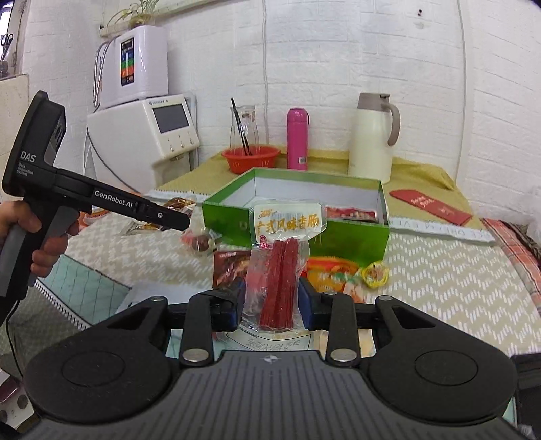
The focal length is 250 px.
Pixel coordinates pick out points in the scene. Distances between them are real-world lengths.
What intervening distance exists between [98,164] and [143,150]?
1.040ft

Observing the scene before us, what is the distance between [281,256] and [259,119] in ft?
2.511

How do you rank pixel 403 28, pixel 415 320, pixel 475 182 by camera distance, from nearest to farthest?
1. pixel 415 320
2. pixel 403 28
3. pixel 475 182

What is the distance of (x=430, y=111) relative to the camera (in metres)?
0.616

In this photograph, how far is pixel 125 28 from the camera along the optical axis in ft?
2.276

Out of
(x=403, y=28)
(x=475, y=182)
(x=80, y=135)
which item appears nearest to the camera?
(x=403, y=28)

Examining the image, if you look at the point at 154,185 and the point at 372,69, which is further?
the point at 154,185

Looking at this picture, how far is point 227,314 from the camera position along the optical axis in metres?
0.090

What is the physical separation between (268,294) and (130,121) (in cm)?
84.2

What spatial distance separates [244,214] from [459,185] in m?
0.739

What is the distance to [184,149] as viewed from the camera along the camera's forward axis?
0.835 metres

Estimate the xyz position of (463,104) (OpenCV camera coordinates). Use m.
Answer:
(0.603, -0.364, 0.560)

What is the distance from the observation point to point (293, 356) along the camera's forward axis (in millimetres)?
58

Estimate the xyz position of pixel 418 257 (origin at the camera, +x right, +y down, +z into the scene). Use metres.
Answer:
(0.231, 0.059, 0.345)

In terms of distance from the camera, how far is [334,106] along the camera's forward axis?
0.724m

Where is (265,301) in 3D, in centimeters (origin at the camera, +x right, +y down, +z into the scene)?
(-0.3, 4.4, 13.3)

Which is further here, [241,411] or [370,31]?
[370,31]

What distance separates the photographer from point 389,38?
1.840 feet

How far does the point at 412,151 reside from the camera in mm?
694

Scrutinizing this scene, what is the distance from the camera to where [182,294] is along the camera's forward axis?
262 millimetres

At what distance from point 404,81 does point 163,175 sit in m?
0.863

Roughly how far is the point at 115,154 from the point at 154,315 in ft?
3.158
